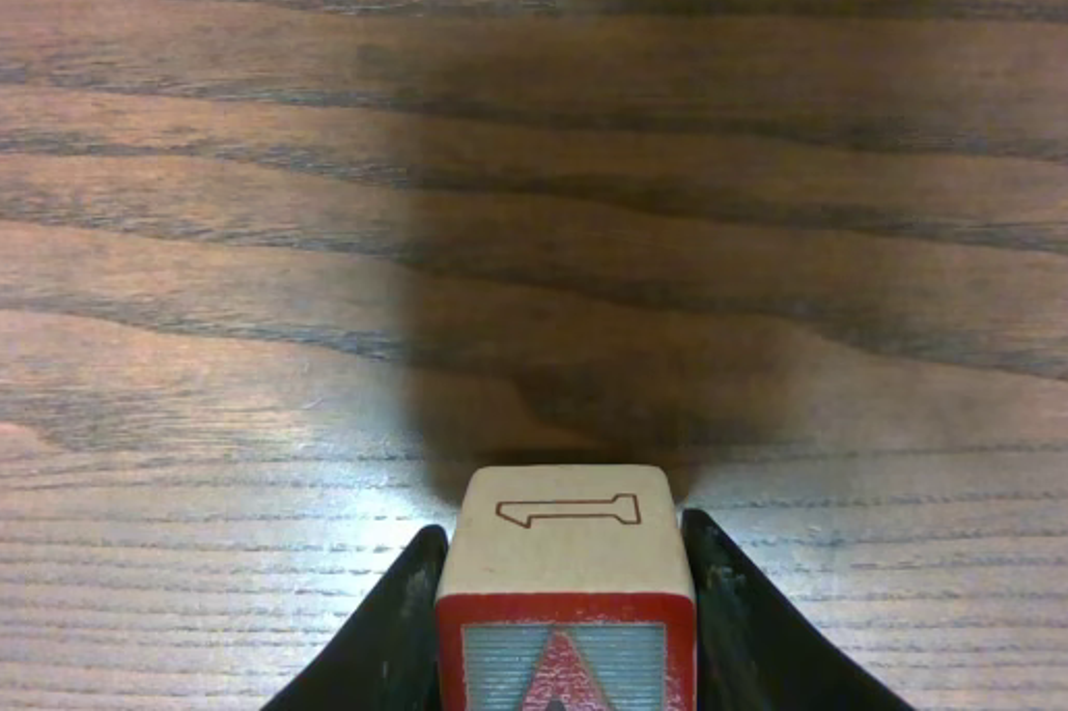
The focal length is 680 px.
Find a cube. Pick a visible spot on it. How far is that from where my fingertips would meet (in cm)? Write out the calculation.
Where the fingertips would meet: pixel (547, 582), depth ≈ 9.5 cm
Cube: pixel (567, 587), depth ≈ 7.7 cm
Ahead = object depth − fingertip depth = 7.7 − 9.5 = -1.8 cm
Right of the fingertips ≈ 0.2 cm
Down from the fingertips ≈ -0.6 cm
Straight-line distance = √(ahead² + right² + down²) = √((-1.8)² + 0.2² + (-0.6)²) = 1.9 cm
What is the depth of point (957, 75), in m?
0.089
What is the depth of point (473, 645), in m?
0.077
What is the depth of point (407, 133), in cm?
9.6
